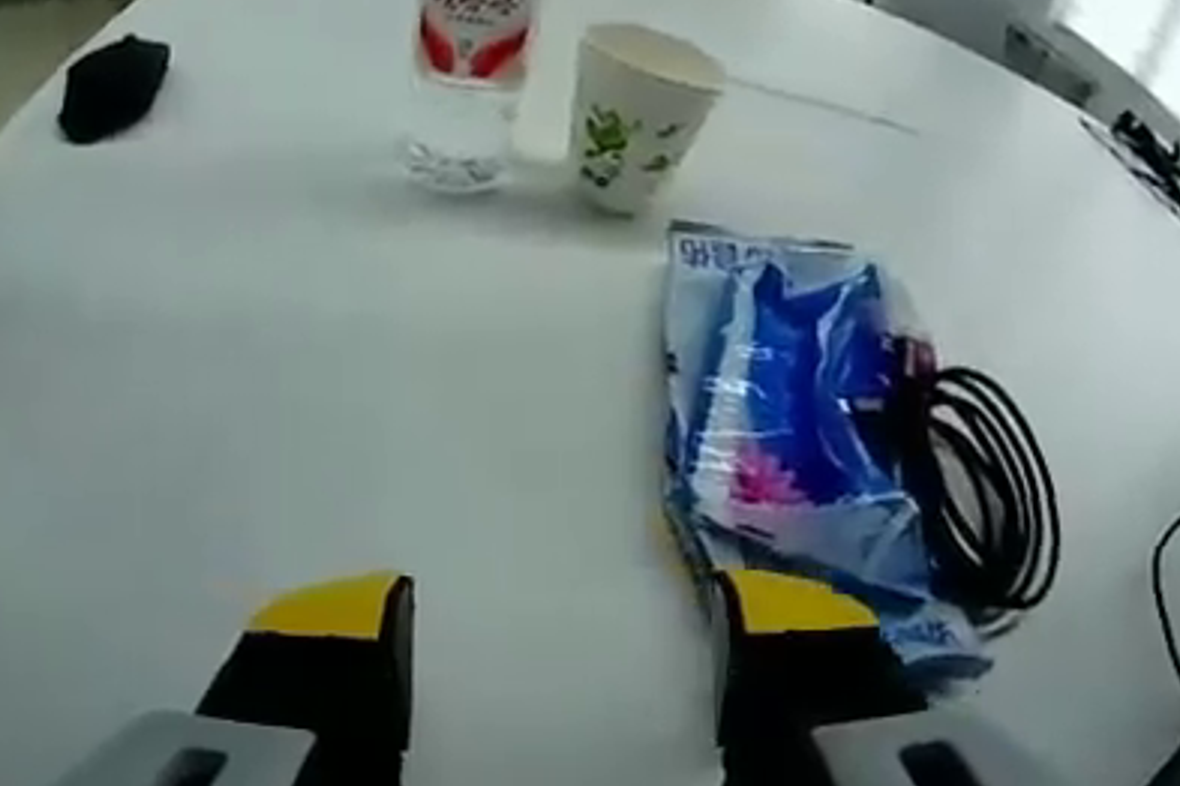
Which border of the image, left or right, is nearer to the blue plastic packet at 785,424?
=> right
Treating the image as a 2D array with row 0 at the bottom, is the blue plastic packet at 785,424 in a lower-numbered row than the paper cup?
=> yes
